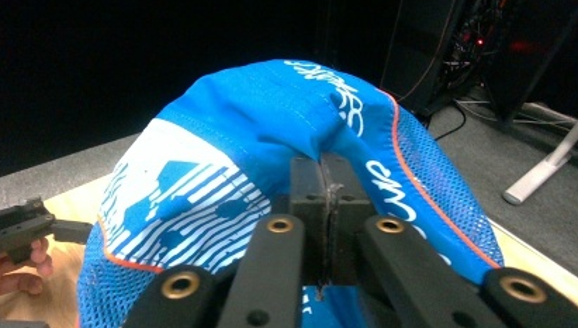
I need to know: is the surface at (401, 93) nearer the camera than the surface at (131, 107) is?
Nope
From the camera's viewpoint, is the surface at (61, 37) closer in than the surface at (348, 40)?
Yep
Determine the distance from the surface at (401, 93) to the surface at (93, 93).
1.33 m
